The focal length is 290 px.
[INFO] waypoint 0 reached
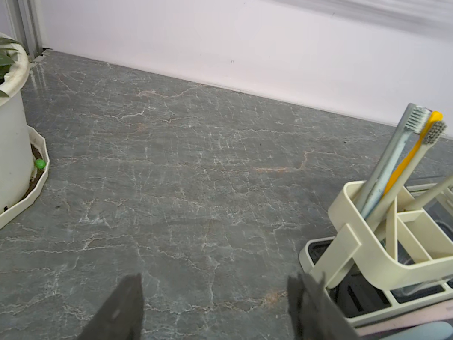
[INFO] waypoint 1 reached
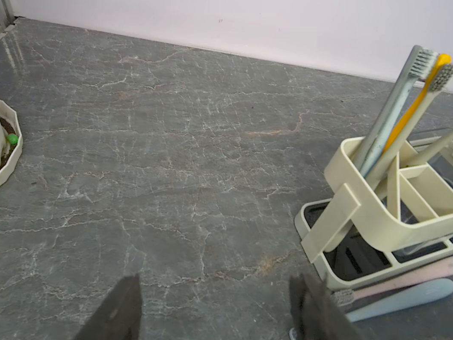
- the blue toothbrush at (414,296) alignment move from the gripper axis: Right: 19.3cm; down: 16.8cm.
